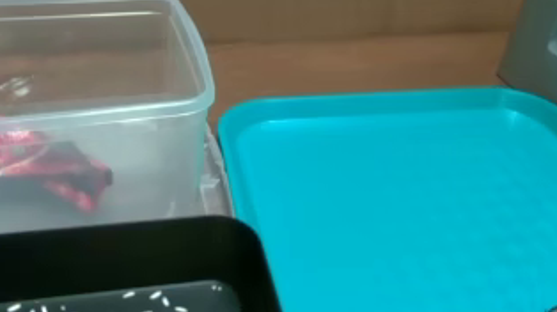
Between the spot at (414,137) and the spot at (277,266), the one closer to the camera is the spot at (277,266).
As the crow flies, the spot at (277,266) to the spot at (176,18) is 7.4 inches.
The depth of the spot at (431,288) is 13.3 inches.
